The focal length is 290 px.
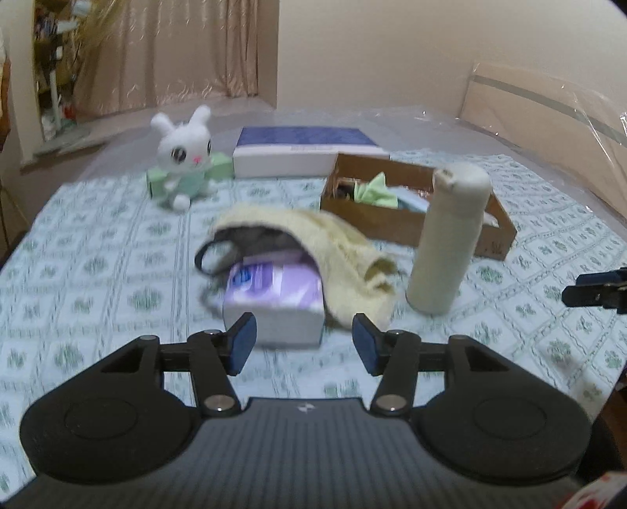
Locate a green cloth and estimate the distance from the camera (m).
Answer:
(375,192), 0.449 m

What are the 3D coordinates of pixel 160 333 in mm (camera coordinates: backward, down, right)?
(-292, 96, -163)

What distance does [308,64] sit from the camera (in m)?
1.220

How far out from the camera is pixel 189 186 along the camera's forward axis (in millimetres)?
512

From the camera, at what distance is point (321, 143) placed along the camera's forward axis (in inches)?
26.61

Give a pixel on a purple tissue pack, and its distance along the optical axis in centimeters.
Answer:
[275, 302], 26.2 centimeters

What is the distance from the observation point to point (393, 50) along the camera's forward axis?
4.137 feet

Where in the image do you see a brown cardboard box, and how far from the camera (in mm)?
[396, 228], 437 mm

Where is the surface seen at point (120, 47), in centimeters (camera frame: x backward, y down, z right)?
(-134.4, -137.8, -127.1)

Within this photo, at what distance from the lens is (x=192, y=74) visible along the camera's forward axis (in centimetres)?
165.7

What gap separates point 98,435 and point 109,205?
2.021 ft

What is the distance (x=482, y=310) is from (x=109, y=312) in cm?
48.7

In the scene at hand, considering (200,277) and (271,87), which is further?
(271,87)

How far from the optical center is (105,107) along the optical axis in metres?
1.560

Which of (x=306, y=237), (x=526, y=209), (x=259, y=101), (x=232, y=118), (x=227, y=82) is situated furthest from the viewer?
(x=227, y=82)

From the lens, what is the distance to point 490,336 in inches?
11.80

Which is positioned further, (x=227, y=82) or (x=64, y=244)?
(x=227, y=82)

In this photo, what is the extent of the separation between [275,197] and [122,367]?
51.0 centimetres

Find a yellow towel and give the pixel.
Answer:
[337, 243]

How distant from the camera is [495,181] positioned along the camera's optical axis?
2.353ft

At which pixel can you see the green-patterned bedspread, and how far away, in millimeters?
(98,275), 354 millimeters

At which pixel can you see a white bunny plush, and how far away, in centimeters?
[183,153], 45.7 centimeters

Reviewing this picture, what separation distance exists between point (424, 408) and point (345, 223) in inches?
14.68
